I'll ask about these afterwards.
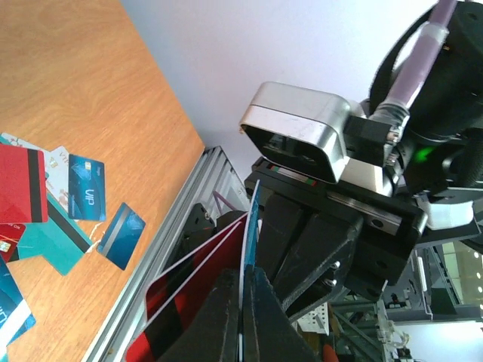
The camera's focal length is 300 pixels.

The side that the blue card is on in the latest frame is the left.
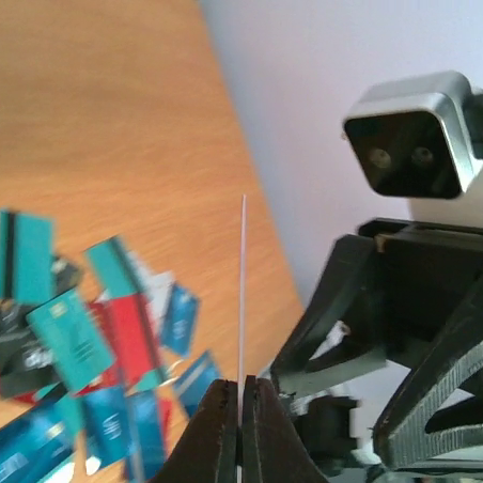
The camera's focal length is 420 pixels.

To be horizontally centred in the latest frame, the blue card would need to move right.
